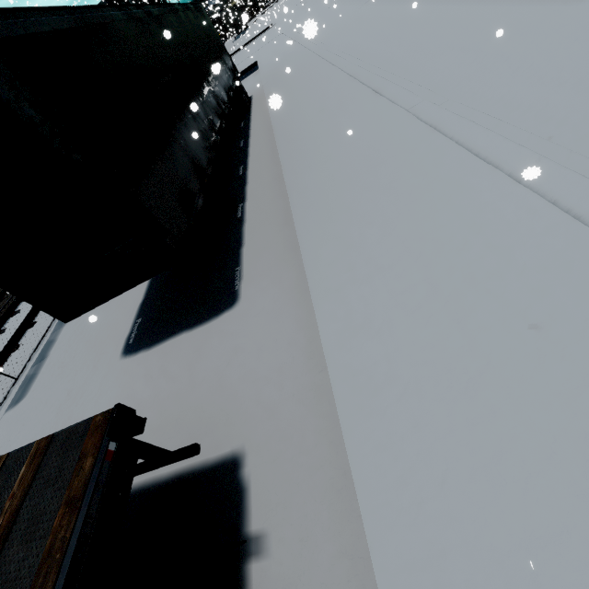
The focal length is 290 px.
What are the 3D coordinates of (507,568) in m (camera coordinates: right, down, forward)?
(1.13, 1.46, 1.57)

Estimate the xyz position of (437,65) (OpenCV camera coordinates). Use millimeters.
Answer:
(3143, -5023, 6469)

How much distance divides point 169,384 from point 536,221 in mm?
4954

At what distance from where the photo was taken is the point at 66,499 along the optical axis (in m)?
1.81

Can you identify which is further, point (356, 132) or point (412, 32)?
point (412, 32)

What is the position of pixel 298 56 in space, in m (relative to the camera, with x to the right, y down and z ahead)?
(0.19, -10.96, 13.56)

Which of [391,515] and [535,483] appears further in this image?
[391,515]

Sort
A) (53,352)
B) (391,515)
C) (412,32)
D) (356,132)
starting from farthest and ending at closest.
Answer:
(412,32)
(53,352)
(356,132)
(391,515)

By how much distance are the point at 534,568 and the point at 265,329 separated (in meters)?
3.31

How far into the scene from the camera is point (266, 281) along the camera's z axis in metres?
4.94

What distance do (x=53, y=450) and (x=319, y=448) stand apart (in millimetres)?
2175

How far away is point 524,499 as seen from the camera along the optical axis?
1.69m

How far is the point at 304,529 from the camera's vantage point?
2.51m

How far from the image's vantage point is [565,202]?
266 cm

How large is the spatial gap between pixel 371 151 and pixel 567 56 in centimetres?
310

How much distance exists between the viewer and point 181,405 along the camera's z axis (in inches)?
162

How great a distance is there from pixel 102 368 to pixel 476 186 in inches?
270

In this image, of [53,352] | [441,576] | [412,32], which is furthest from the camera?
[412,32]

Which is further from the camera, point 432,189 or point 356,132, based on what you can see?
point 356,132

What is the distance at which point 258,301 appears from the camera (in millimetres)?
4711

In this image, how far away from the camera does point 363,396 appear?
2.50 m

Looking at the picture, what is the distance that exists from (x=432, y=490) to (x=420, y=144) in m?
4.42

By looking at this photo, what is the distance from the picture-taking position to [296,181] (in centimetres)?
562
